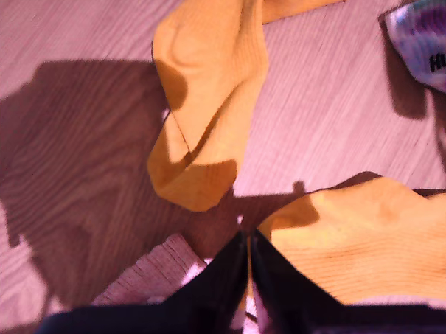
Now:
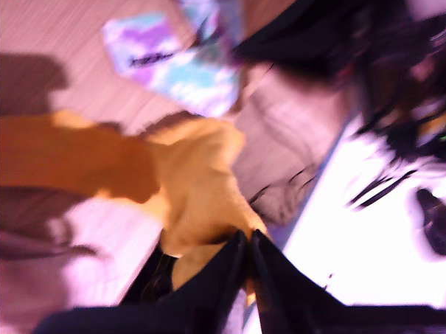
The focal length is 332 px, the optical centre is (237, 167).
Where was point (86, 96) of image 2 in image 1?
[380, 124]
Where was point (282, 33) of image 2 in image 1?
out of view
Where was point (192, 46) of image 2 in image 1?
out of view
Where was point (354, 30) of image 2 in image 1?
out of view
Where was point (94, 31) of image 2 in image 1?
[377, 25]
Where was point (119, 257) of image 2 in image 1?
out of view
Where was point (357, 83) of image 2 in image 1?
out of view
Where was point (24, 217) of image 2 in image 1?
hidden
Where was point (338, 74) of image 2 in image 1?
out of view
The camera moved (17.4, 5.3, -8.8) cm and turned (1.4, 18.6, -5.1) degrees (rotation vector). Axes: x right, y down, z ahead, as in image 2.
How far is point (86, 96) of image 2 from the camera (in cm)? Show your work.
Match in image 1: (380, 124)
Lens distortion: small
Without the rotation = (380, 124) rotated by (-1.4, -18.6, 5.1) degrees = (267, 143)
Shift in x = 267 − 86 = 181 px
Pixels from centre = 267 − 237 = 30 px
Depth = (focal length × move right − pixels from centre × move ahead) ÷ shift = (332 × 17.4 − 30 × (-8.8)) ÷ 181 = (5776.8 − (-264)) ÷ 181 = 6040.8 ÷ 181 = 33.4 cm
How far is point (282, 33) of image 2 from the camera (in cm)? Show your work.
Match in image 1: out of view, so can't triangulate
Depth ≈ 24.2 cm
